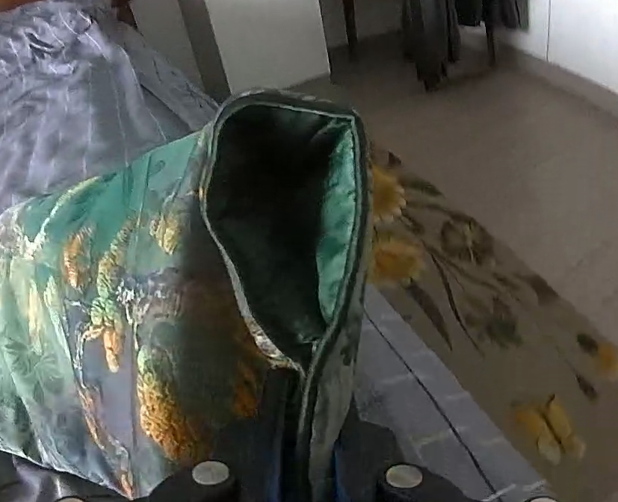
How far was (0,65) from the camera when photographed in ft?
3.28

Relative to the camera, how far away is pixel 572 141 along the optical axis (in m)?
1.26

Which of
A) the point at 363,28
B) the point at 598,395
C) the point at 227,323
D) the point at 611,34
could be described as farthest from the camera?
the point at 363,28

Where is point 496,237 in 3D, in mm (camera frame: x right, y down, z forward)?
(444, -34, 1024)

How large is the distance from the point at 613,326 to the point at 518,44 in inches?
50.57

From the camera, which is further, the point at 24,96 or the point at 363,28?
the point at 363,28

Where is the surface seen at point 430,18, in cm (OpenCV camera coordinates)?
(38.9, -74.5, 129.6)

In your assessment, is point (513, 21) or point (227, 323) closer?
point (227, 323)

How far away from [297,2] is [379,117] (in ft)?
1.66

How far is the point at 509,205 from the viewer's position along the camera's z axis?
1.10 meters

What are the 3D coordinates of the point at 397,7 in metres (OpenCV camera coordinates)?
(0.420, -1.153, 1.920)

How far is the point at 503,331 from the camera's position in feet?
2.76

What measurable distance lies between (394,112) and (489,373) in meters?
0.99

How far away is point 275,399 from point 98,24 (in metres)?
1.24

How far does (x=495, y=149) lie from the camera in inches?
49.99

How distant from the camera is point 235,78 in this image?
59.36 inches

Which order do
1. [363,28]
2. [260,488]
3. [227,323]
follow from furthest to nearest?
[363,28] → [227,323] → [260,488]

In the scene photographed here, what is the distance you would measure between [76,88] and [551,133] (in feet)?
4.40

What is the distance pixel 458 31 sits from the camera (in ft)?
4.46

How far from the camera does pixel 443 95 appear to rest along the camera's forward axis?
153.8 centimetres

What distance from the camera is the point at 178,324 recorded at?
0.12m

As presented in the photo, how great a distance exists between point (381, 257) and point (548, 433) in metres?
0.53
